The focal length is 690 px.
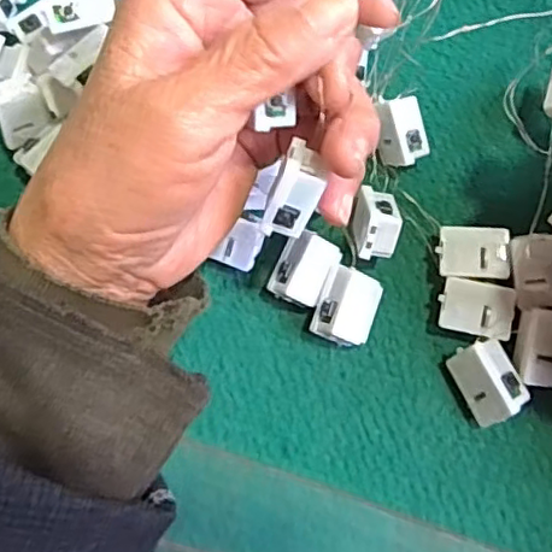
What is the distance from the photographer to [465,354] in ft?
0.833

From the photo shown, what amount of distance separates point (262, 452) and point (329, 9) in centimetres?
16.6

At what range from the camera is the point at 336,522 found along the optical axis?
0.268m

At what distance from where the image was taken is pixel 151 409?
0.762 feet

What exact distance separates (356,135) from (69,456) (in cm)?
12.3

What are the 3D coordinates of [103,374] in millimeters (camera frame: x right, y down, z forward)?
(-49, 26, 219)

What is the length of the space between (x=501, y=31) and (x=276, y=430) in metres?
0.190

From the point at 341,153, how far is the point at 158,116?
50 millimetres

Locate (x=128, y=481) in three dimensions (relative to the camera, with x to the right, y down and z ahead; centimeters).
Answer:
(-4.2, 5.9, 23.3)

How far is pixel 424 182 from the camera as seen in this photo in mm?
277

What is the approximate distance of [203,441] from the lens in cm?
27.8

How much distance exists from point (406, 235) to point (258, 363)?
0.076 meters

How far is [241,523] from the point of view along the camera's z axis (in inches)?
10.70

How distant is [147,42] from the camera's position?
0.609 ft

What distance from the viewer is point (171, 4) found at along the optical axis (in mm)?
187

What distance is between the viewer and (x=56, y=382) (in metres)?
0.213

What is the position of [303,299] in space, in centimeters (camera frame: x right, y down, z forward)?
(1.1, 0.7, 26.4)

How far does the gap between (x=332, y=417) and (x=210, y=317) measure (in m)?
0.060
